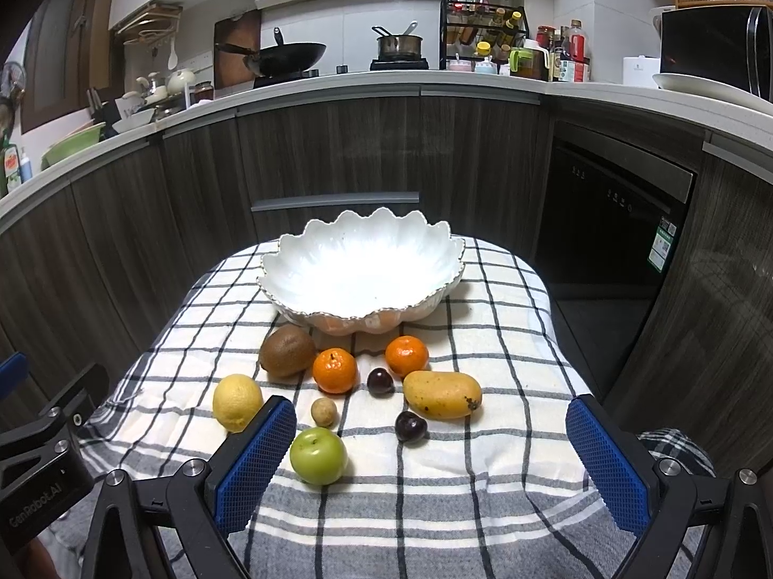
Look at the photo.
### Seen by the camera, which item is not farther left, the yellow mango or the brown kiwi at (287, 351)? Format: JSON
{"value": "the yellow mango"}

### If the robot pushed the yellow mango sideways toward the brown kiwi, would it push to the left or right, as seen by the camera? Format: JSON
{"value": "left"}

